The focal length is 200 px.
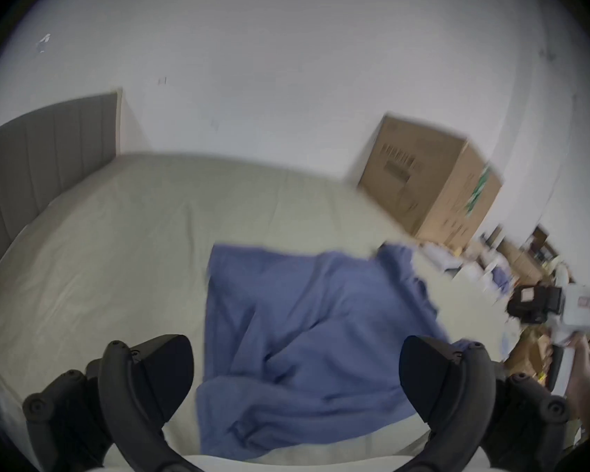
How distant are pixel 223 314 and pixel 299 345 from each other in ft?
0.441

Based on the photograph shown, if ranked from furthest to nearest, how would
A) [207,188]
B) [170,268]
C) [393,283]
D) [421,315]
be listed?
1. [207,188]
2. [393,283]
3. [421,315]
4. [170,268]

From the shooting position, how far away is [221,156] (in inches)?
39.45

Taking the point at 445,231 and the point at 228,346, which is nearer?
the point at 228,346

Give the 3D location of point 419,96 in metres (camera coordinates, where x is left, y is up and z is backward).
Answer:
(-0.817, 0.936, -0.927)

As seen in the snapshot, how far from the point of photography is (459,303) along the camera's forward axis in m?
0.507

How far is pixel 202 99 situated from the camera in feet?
2.606

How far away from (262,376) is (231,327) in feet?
0.297

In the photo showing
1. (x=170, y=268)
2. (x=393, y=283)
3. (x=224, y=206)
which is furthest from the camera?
(x=224, y=206)

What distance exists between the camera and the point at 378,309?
39.8 centimetres

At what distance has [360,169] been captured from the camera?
3.980 feet

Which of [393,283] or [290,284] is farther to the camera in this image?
[393,283]

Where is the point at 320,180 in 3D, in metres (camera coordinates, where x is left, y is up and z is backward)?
(-0.143, 0.309, -1.076)

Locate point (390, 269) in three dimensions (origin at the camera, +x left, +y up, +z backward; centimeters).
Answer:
(-26.5, -9.1, -50.6)

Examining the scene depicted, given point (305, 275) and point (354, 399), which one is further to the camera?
point (305, 275)

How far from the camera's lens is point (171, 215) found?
0.473m

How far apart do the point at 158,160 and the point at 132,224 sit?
1.949ft

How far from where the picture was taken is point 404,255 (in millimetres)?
516

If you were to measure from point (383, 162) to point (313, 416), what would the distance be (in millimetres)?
1187

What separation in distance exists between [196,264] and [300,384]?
29.6cm

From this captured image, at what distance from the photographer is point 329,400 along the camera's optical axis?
22.0 centimetres

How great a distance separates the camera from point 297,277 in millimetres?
402

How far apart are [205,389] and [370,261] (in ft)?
1.615
